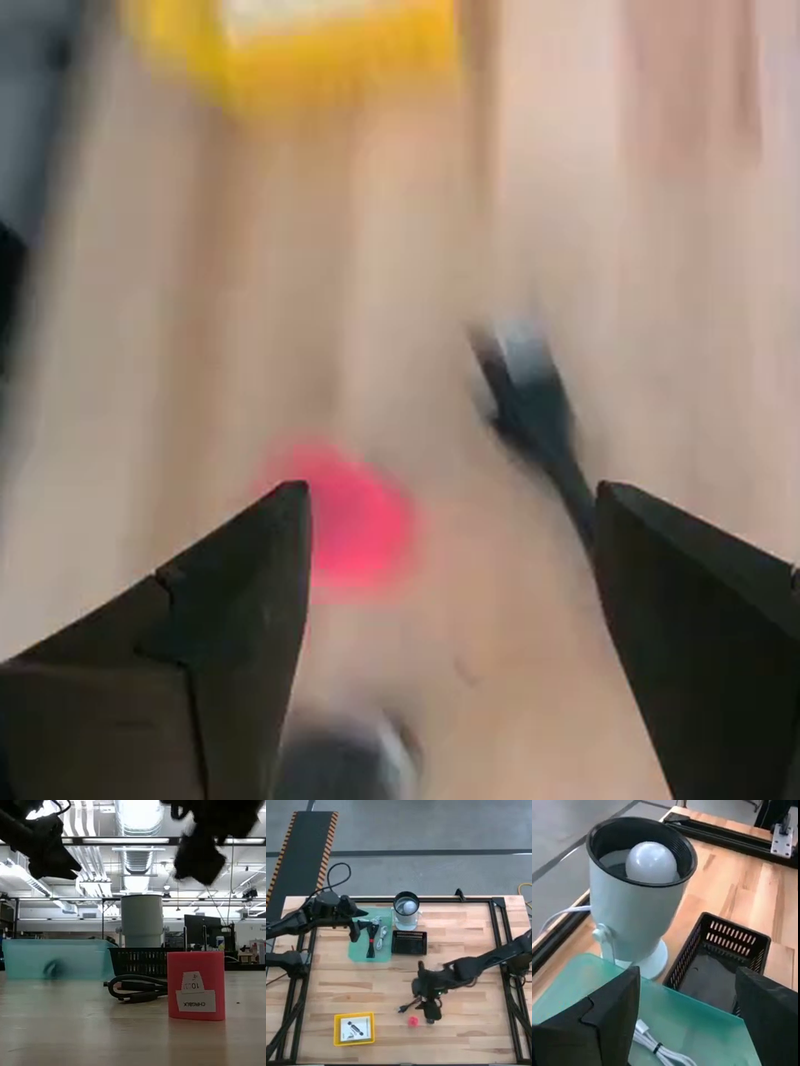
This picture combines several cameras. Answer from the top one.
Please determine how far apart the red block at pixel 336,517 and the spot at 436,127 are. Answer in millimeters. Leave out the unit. 153
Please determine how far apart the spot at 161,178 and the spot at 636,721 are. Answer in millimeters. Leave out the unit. 263
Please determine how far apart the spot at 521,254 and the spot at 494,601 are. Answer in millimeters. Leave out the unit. 112
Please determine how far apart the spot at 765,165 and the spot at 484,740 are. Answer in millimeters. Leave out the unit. 193
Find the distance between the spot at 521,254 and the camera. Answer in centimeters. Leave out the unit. 24.2
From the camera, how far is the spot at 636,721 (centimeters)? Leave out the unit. 19.4
